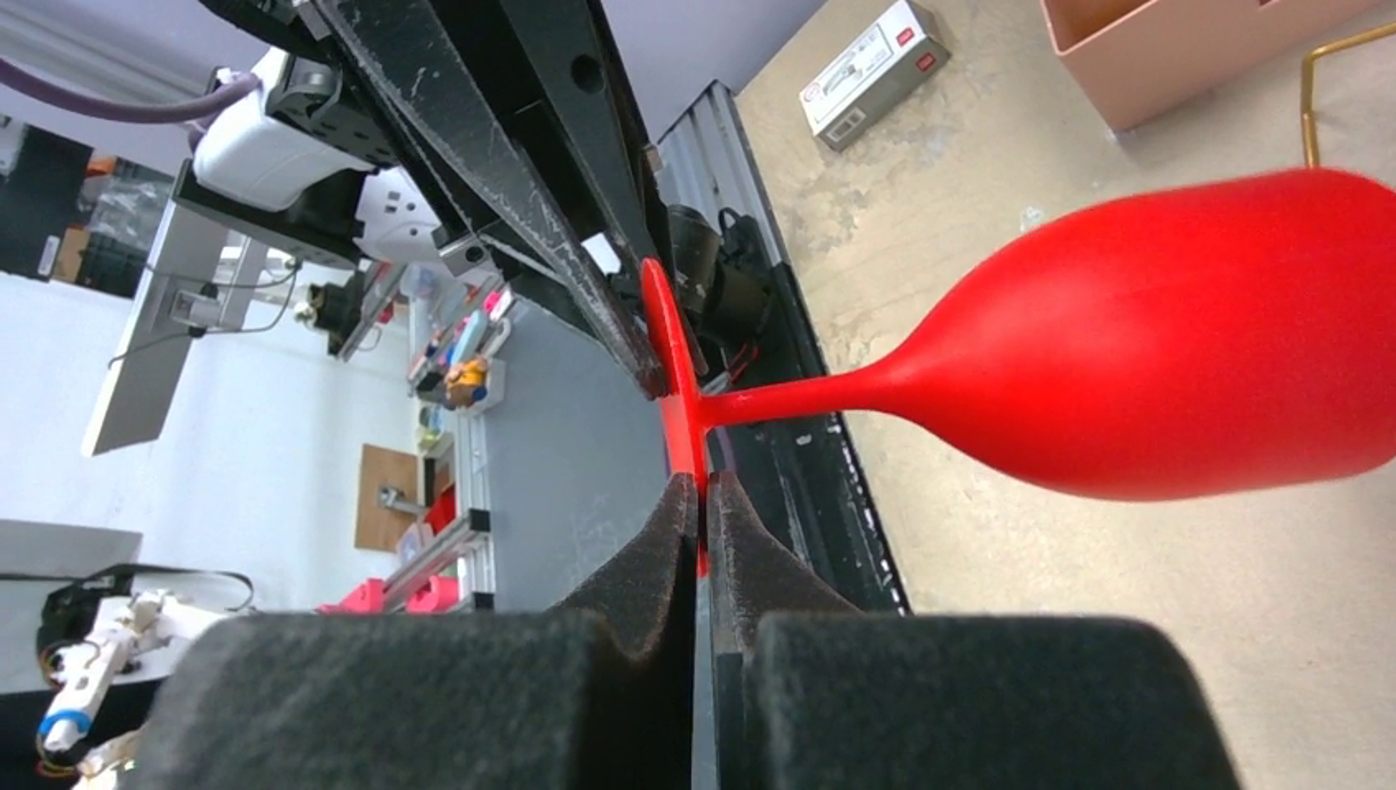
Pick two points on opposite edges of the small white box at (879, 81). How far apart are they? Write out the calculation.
Real size ≈ 5.9 cm
Edges: (850, 48), (898, 103)
Size in the image = √((898 - 850)² + (103 - 48)²) = 73 px
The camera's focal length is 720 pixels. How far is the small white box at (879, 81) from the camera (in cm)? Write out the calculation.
Depth = focal length · real size / size in the image = 720 · 5.9 / 73 = 58.2 cm
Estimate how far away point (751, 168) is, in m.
0.684
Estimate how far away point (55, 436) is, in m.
2.134
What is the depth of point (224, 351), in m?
2.597
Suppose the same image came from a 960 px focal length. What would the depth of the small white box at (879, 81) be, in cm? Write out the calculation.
Depth = focal length · real size / size in the image = 960 · 5.9 / 73 = 77.6 cm
